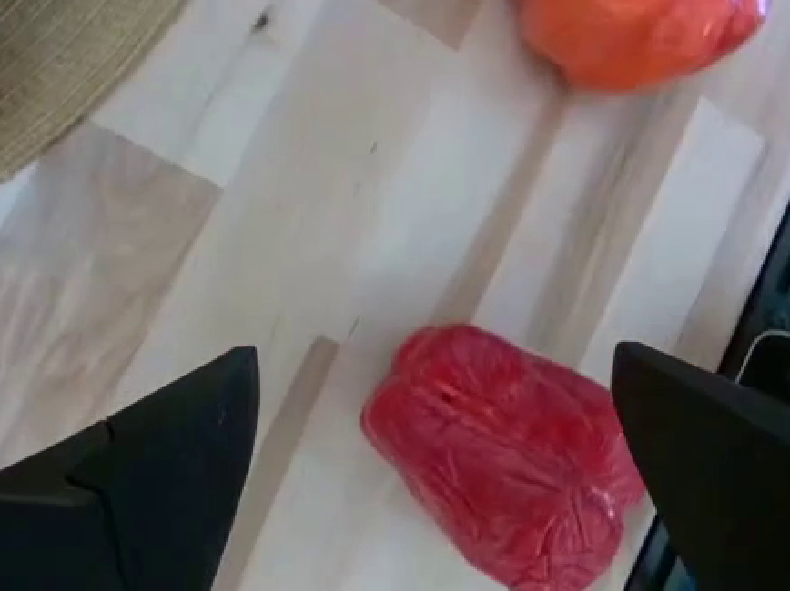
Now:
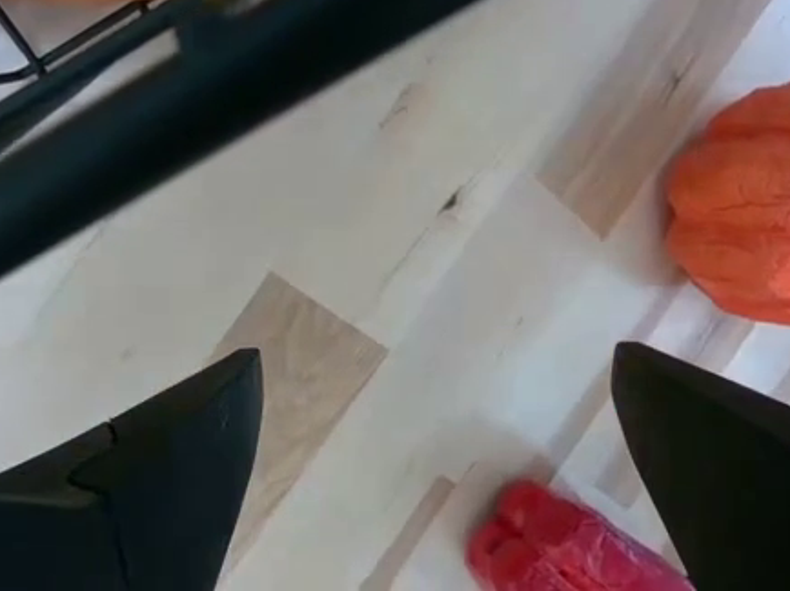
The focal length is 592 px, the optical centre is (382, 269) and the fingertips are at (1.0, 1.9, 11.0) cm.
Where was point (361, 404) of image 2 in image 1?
[202, 251]
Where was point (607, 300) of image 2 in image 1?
[480, 118]
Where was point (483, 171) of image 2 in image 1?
out of view
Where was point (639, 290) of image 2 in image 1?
[517, 105]
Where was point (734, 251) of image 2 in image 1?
out of view
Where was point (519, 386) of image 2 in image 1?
[391, 220]
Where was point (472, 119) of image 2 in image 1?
out of view
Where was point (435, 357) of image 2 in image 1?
[281, 193]
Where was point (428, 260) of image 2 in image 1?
[249, 86]
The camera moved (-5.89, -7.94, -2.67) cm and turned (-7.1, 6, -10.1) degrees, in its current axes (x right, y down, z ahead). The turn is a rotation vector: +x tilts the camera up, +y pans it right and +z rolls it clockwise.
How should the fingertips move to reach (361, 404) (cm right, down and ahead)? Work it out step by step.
In image 1: (202, 251)
Lens distortion: small
With the camera's turn undone = (202, 251) rotated by (7.1, -6, 10.1) degrees = (142, 136)
Disparity in y = 136 - 404 = -268 px
Pixels from centre = 136 - 269 = -133 px
Depth = (focal length · move down - pixels from centre · move ahead) / disparity = (592 · (-7.94) - (-133) · (-2.67)) / (-268) = (-4700.48 - 355.11) / (-268) = -5055.59 / (-268) = 18.9 cm
Right of the camera = (x - centre x) · depth / focal length = (361 - 382) · 18.9 / 592 = -0.7 cm
Down from the camera = (y - centre y) · depth / focal length = (404 - 269) · 18.9 / 592 = 4.3 cm
From the fingertips = (right, down, depth) - fingertips = (-0.7, 4.3, 18.9) - (1.0, 1.9, 11.0) = (-1.7, 2.4, 7.9) cm
Between the fingers? no
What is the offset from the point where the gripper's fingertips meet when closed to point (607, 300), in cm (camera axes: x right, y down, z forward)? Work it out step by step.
In image 1: (480, 118)
Lens distortion: small
With the camera's turn undone = (480, 118) rotated by (7.1, -6, 10.1) degrees = (452, 55)
Disparity in y = 55 - 300 = -245 px
Pixels from centre = 55 - 269 = -214 px
Depth = (focal length · move down - pixels from centre · move ahead) / disparity = (592 · (-7.94) - (-214) · (-2.67)) / (-245) = (-4700.48 - 571.38) / (-245) = -5271.86 / (-245) = 21.5 cm
Right of the camera = (x - centre x) · depth / focal length = (607 - 382) · 21.5 / 592 = 8.2 cm
Down from the camera = (y - centre y) · depth / focal length = (300 - 269) · 21.5 / 592 = 1.1 cm
From the fingertips = (right, down, depth) - fingertips = (8.2, 1.1, 21.5) - (1.0, 1.9, 11.0) = (7.2, -0.8, 10.5) cm
Between the fingers? no
